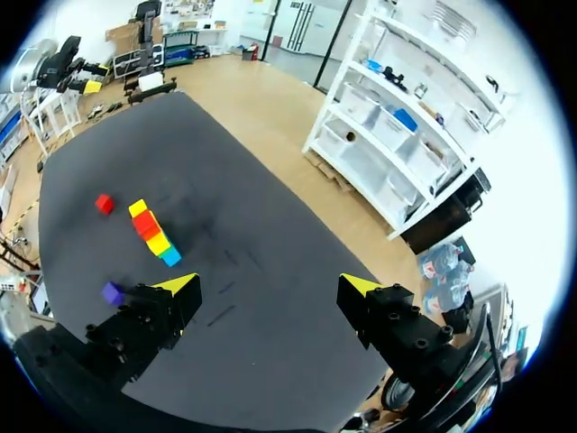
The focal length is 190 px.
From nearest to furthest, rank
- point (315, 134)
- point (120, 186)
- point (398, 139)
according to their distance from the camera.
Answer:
point (120, 186) < point (398, 139) < point (315, 134)

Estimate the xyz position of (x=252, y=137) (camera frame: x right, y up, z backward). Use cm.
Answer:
(-21.6, 66.6, -165.1)

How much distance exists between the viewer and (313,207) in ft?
4.56

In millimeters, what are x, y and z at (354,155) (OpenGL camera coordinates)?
(719, 504, -1604)

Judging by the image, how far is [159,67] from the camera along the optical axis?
1.86m

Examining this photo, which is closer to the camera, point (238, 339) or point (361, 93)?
point (238, 339)

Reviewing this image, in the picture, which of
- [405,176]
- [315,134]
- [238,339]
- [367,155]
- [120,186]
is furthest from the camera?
[367,155]

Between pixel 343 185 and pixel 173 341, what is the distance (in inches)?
63.54

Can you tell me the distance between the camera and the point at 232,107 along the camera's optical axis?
184.3 cm

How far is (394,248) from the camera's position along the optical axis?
1.36 metres

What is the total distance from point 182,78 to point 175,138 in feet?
8.33

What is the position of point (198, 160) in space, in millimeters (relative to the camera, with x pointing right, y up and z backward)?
(-199, 129, -449)

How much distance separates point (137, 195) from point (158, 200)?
0.202ft

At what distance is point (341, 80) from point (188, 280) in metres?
1.48

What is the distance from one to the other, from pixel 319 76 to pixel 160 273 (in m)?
3.40

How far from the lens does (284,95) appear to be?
2.31 metres

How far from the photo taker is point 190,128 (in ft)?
1.66

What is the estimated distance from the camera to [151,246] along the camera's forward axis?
9.35 inches

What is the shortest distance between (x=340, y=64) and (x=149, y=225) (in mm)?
3253

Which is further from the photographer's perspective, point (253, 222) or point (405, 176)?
point (405, 176)

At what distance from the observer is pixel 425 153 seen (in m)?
0.92

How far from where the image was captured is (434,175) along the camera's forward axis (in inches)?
36.83

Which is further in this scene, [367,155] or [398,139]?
[367,155]
